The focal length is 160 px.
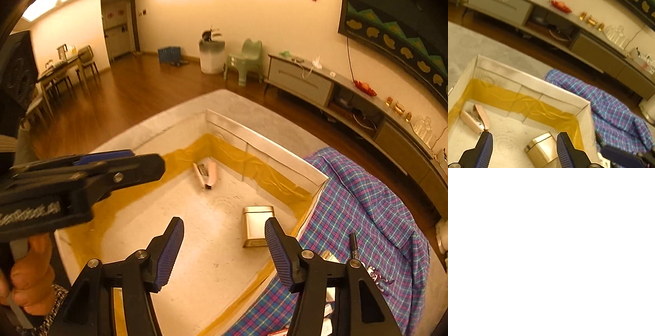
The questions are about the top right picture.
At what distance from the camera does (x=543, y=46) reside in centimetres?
169.0

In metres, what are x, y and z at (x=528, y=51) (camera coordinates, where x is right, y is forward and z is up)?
(-0.207, 1.528, 0.308)

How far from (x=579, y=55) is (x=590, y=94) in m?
1.068

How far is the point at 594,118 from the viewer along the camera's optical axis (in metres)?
0.491

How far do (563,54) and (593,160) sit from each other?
1531 millimetres

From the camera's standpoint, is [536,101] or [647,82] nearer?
[536,101]

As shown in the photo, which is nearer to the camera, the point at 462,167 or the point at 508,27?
the point at 462,167

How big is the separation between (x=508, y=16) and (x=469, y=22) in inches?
16.81

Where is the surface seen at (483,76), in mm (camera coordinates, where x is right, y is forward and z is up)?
(-117, 268, 14)

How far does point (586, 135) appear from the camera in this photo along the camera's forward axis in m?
0.269

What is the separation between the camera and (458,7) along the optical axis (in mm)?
1549

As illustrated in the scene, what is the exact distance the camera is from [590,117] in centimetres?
28.1

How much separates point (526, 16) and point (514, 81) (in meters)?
1.280

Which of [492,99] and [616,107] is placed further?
[616,107]

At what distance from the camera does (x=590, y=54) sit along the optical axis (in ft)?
4.981

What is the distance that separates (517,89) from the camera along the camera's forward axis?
0.929 feet

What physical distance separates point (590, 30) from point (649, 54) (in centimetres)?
94.3

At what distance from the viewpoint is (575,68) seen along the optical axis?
1703 mm

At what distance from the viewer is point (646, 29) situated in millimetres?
1629

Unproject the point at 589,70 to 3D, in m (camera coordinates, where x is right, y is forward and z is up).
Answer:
(0.406, 1.748, 0.144)

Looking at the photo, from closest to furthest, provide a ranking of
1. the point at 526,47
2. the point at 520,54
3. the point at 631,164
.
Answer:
the point at 631,164, the point at 520,54, the point at 526,47

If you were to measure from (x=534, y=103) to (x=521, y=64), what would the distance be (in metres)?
0.225

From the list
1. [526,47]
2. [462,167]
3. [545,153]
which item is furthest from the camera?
[526,47]
